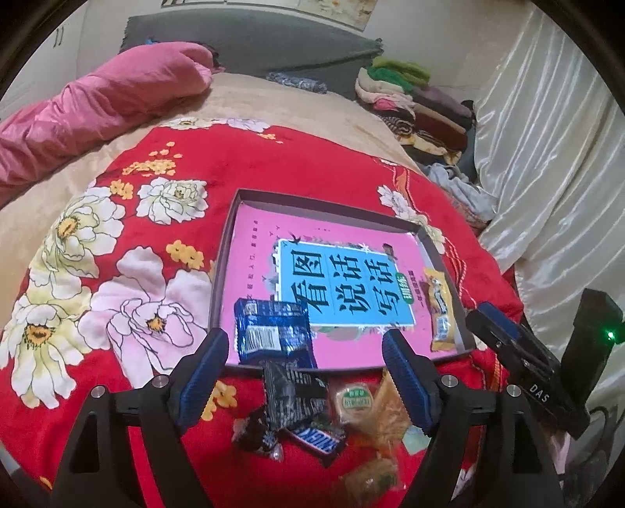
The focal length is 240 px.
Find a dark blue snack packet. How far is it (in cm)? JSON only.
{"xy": [272, 330], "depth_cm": 19.5}
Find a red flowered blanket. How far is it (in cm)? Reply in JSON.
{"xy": [113, 302], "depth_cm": 18.6}
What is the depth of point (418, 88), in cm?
127.6
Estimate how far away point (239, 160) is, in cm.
39.7
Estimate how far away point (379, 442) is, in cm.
16.6
